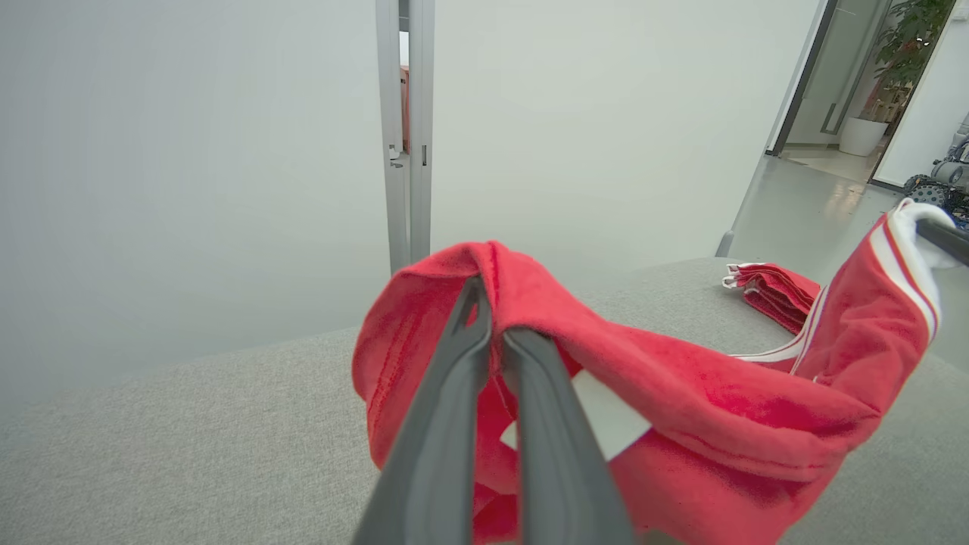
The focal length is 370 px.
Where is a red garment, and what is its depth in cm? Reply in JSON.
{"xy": [778, 290], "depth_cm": 45.3}
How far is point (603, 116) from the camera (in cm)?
74.1
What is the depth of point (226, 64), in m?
0.456
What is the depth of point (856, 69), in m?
3.580
